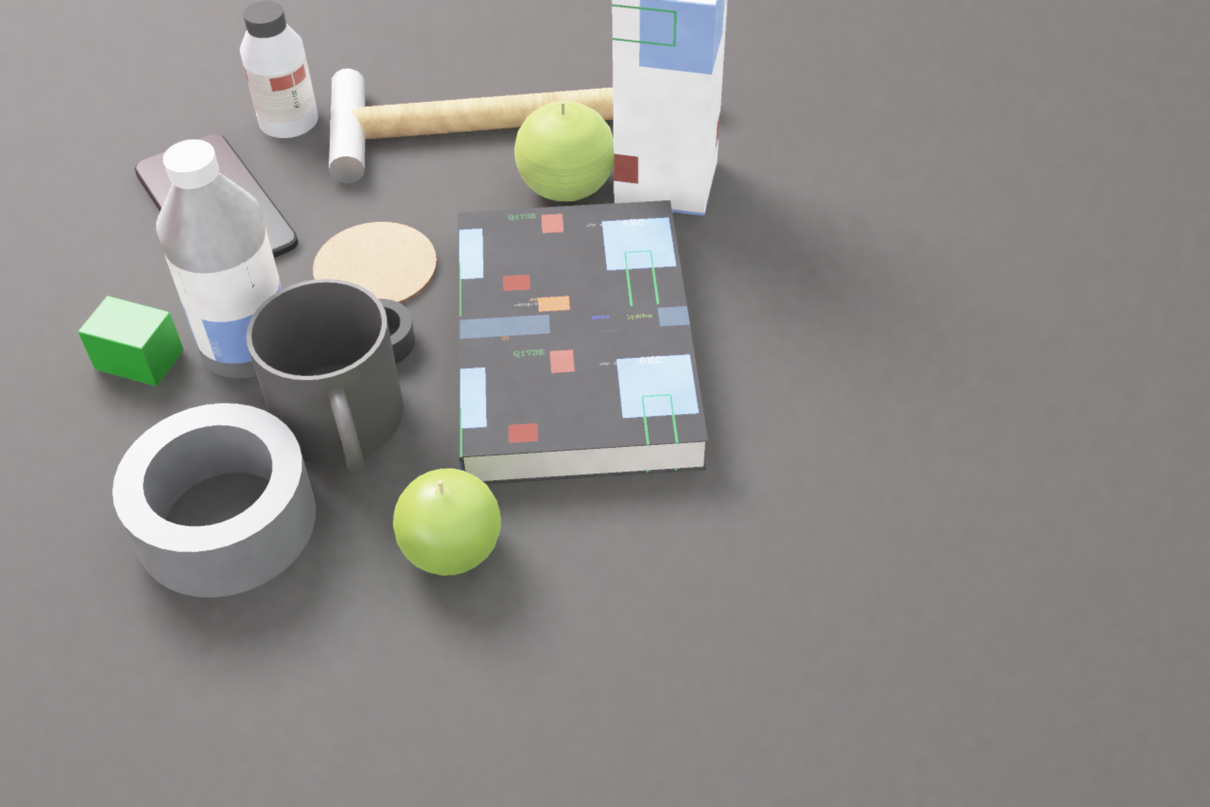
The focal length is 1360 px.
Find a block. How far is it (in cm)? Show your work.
Position in the image: (131, 340)
Opposite edges: (82, 327), (179, 354)
Span in pixels = √((179 − 82)² + (354 − 327)²) = 101 px
Real span ≈ 6.4 cm
Distance = focal length × real span / span in pixels = 1360 × 6.4 / 101 = 86.2 cm
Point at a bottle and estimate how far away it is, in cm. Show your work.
Position in the image: (277, 72)
Opposite edges: (246, 76), (306, 62)
Span in pixels = √((306 − 246)² + (76 − 62)²) = 62 px
Real span ≈ 4.7 cm
Distance = focal length × real span / span in pixels = 1360 × 4.7 / 62 = 103.1 cm
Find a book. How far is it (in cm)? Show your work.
Position in the image: (575, 345)
Opposite edges: (458, 349), (691, 335)
Span in pixels = √((691 − 458)² + (349 − 335)²) = 233 px
Real span ≈ 15.3 cm
Distance = focal length × real span / span in pixels = 1360 × 15.3 / 233 = 89.3 cm
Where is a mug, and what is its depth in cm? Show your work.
Position in the image: (321, 345)
Opposite edges: (306, 281), (343, 462)
Span in pixels = √((343 − 306)² + (462 − 281)²) = 185 px
Real span ≈ 11.8 cm
Distance = focal length × real span / span in pixels = 1360 × 11.8 / 185 = 86.7 cm
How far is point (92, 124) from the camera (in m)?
1.098
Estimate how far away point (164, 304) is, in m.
0.963
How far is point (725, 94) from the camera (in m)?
1.112
